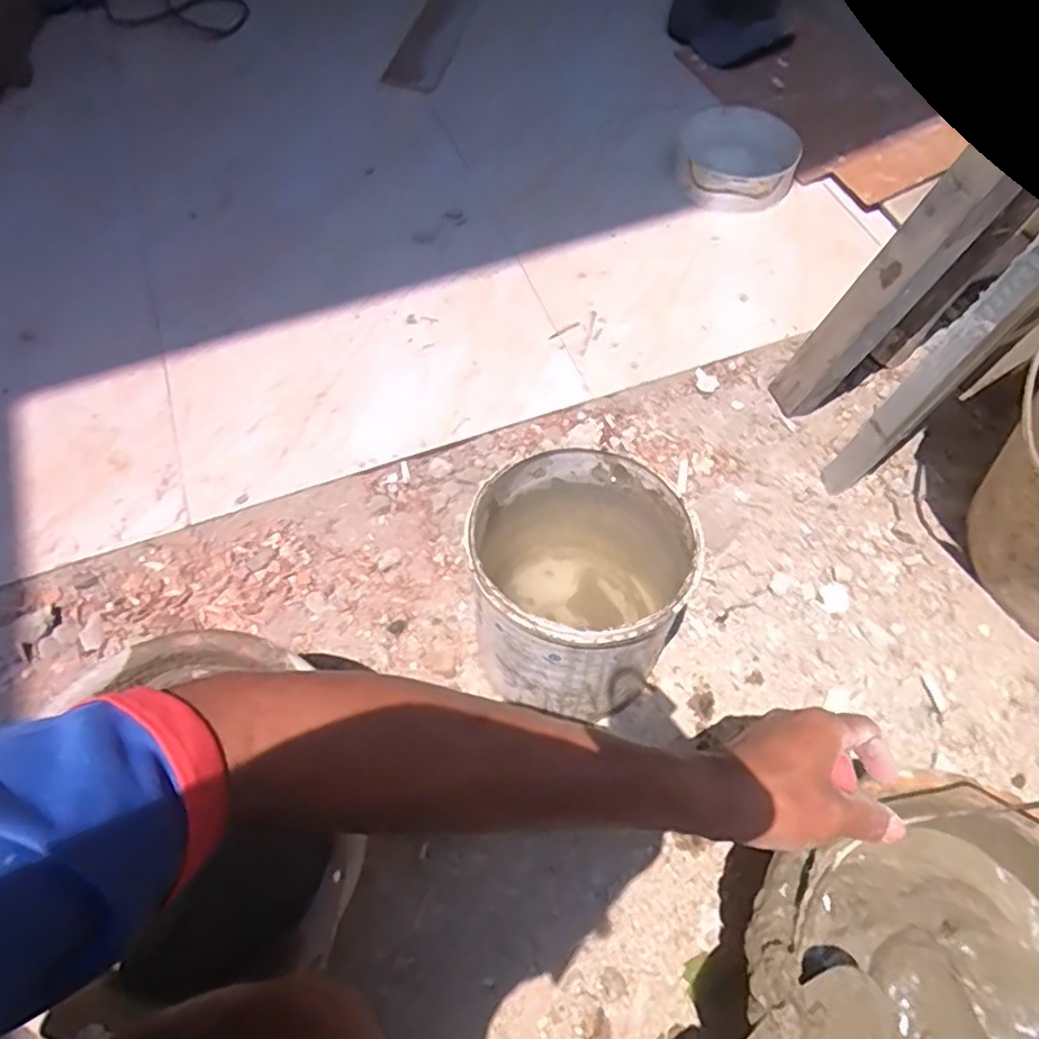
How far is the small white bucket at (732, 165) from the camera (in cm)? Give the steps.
Edges: (677, 159), (801, 159)
Actual size ≈ 18.4 cm
Size in the image = 801 − 677 = 124 px
Focal length ≈ 670 px
Depth = focal length × actual size ÷ size in the image = 670 × 18.4 ÷ 124 = 99.4 cm
